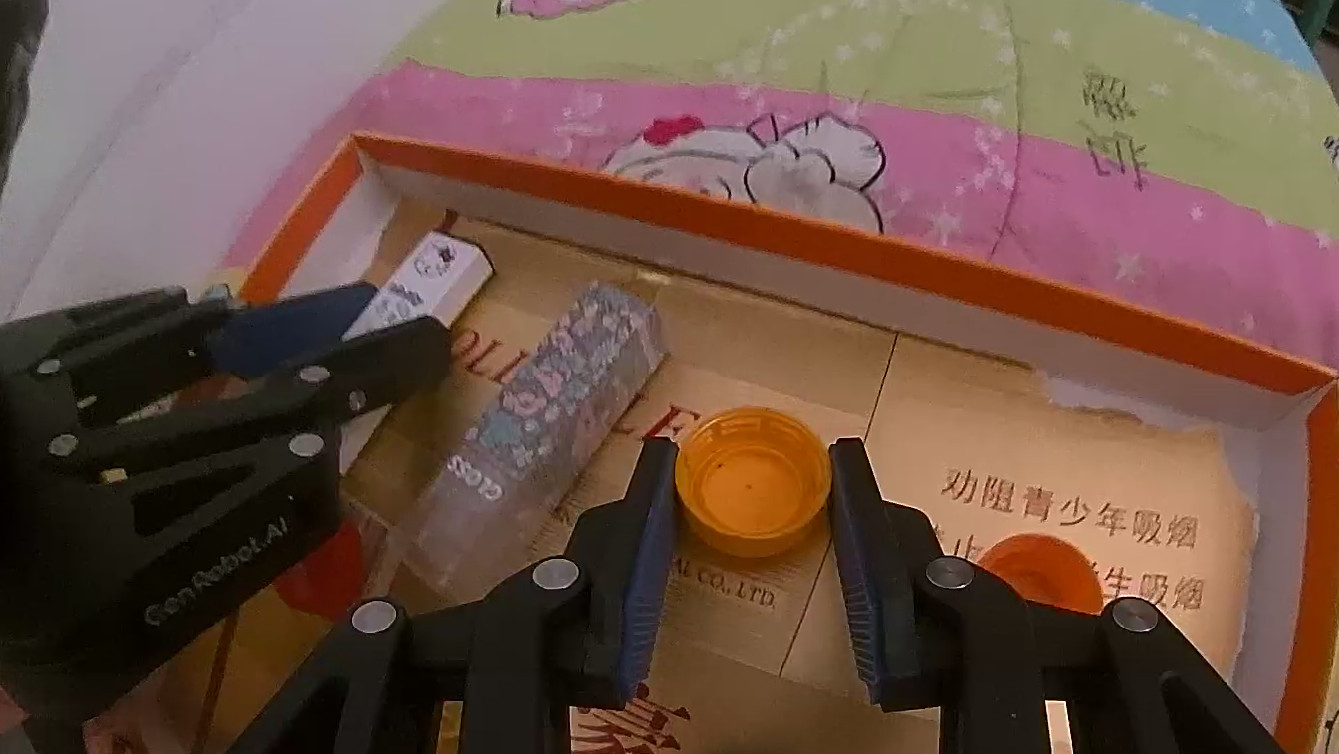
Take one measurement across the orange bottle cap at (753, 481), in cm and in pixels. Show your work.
Physical span ≈ 2.9 cm
Opposite edges: (753, 407), (753, 557)
Span in pixels = 557 − 407 = 150 px
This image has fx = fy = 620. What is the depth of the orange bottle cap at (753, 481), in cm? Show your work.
Distance from the camera = focal length × physical span / span in pixels = 620 × 2.9 / 150 = 12.0 cm
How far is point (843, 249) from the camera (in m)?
0.13
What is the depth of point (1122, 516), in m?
0.12
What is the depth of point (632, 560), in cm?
7.7
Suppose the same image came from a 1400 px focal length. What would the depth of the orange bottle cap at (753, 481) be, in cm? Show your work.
Distance from the camera = focal length × physical span / span in pixels = 1400 × 2.9 / 150 = 27.1 cm
